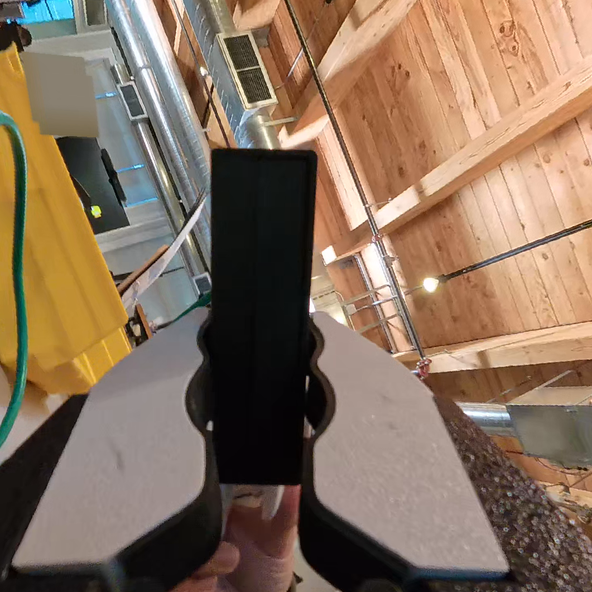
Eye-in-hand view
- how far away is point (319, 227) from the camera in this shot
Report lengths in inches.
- 198.4 in
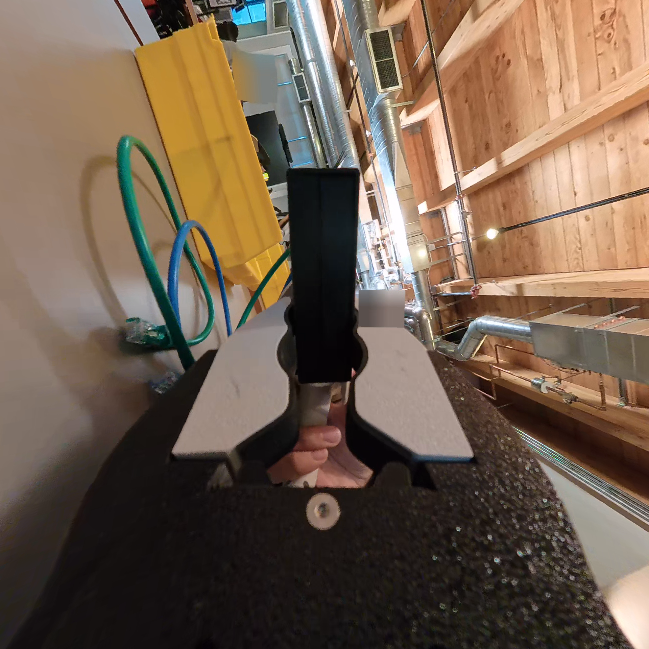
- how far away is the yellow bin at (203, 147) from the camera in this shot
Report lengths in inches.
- 12.8 in
